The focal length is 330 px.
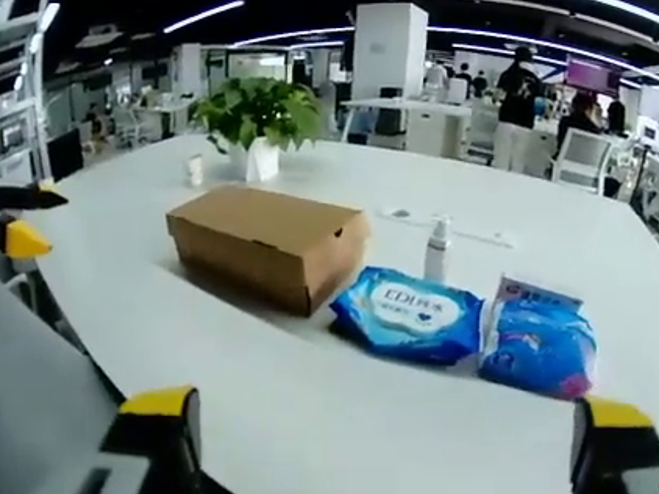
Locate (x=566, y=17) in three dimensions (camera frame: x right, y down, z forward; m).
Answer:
(3.829, -4.018, 3.495)

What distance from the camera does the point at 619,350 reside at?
29.9 cm

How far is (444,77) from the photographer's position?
5.017 meters

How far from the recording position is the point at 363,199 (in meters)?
0.778

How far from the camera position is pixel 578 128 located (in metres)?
1.986

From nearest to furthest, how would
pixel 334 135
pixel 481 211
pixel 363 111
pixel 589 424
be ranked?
pixel 589 424
pixel 481 211
pixel 363 111
pixel 334 135

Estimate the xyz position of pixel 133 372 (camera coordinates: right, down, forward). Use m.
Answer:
(-0.245, 0.149, 0.329)

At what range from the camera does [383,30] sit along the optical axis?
489.2 centimetres

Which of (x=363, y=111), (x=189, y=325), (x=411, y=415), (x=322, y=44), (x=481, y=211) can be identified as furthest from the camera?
(x=322, y=44)

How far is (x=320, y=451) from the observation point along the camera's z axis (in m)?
0.257

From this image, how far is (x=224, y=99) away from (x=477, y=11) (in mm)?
6358

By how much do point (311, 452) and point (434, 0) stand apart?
6520mm

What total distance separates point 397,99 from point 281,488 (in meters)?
4.564

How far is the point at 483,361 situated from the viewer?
1.014 feet

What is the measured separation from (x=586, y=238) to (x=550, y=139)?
2.424 meters

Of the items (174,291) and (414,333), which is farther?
(174,291)

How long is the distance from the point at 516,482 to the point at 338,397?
194mm

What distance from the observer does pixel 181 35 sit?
18.126ft

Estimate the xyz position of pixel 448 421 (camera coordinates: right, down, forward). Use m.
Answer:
(0.109, 0.171, 0.271)

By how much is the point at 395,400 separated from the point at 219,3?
6300 mm

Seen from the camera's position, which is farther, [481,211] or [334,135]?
[334,135]

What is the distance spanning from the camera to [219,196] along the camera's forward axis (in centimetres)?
55.8

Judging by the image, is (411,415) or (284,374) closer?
(411,415)
